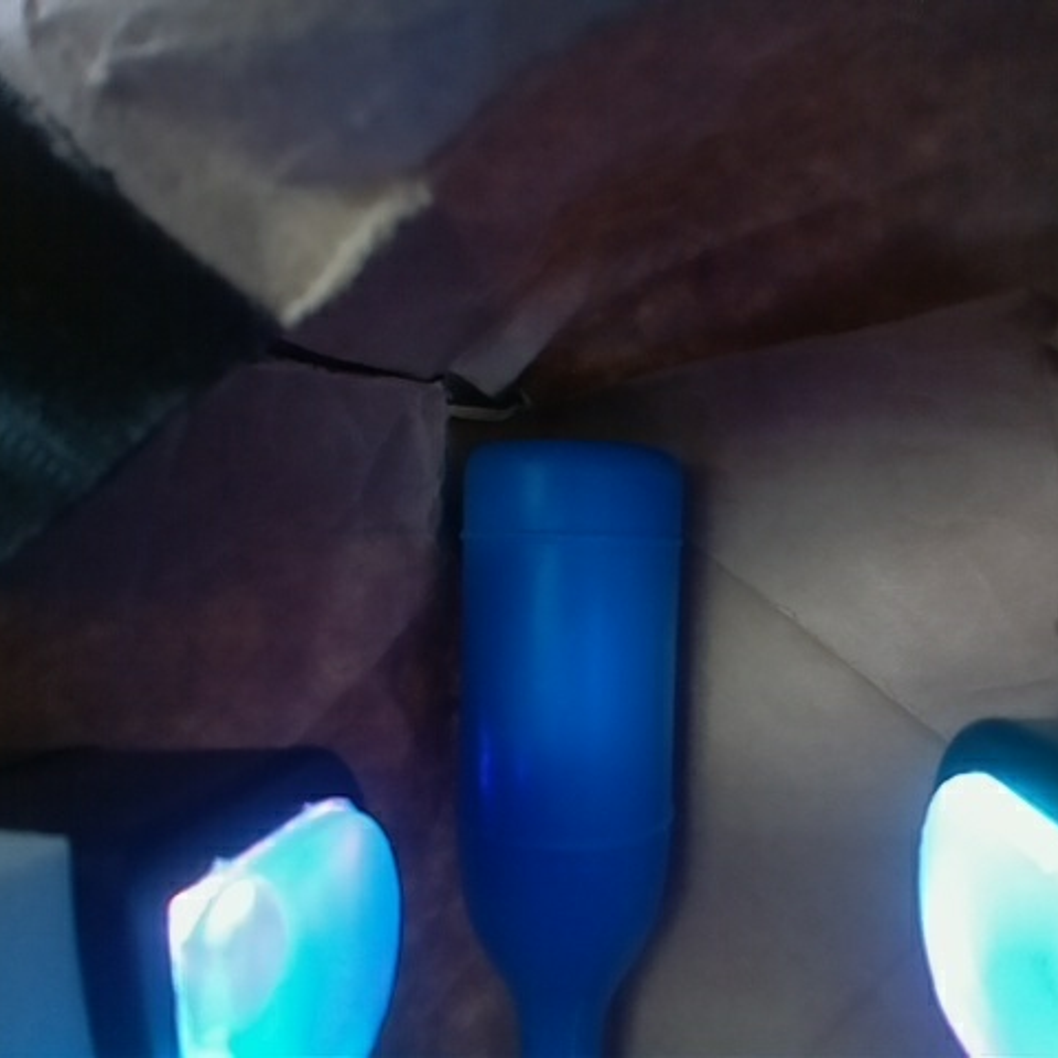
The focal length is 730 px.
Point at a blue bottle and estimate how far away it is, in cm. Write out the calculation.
Pixel: (569, 519)
Edges: (462, 746), (671, 753)
Size in the image = sqrt((671 - 462)^2 + (753 - 746)^2) = 209 px
True size: about 3.1 cm
Depth = focal length * true size / size in the image = 730 * 3.1 / 209 = 10.8 cm
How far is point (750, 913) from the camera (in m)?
0.111
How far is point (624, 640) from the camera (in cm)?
10.3
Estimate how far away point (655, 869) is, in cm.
10.8
